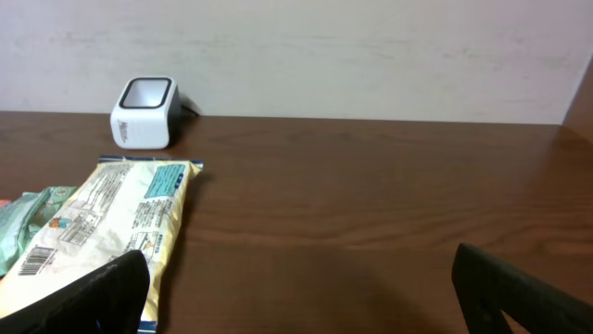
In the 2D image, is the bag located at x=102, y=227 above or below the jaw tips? above
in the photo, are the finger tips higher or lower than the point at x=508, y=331 higher
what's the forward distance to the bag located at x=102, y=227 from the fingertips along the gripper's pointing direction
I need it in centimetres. 16.5
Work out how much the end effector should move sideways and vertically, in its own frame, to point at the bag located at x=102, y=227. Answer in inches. left: 7.3, down: 4.1
